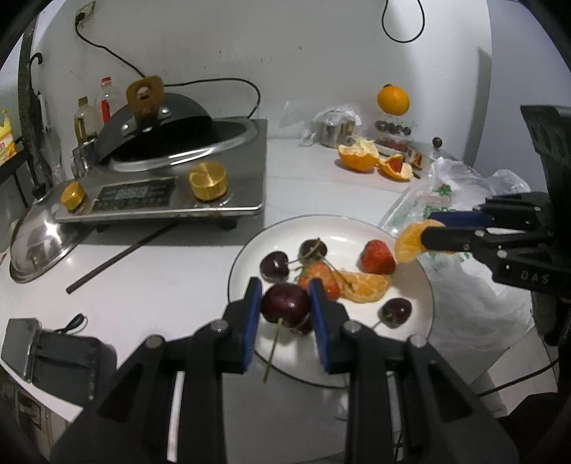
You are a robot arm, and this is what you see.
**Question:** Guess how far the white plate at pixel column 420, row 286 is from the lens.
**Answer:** The depth is 17.6cm.

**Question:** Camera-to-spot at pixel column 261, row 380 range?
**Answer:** 13.7cm or so.

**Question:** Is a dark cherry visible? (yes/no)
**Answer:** yes

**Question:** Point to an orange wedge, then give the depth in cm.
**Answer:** column 363, row 286, 17.6cm

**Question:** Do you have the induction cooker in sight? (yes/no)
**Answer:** yes

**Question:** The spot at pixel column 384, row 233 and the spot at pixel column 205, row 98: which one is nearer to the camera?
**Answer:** The spot at pixel column 384, row 233 is closer to the camera.

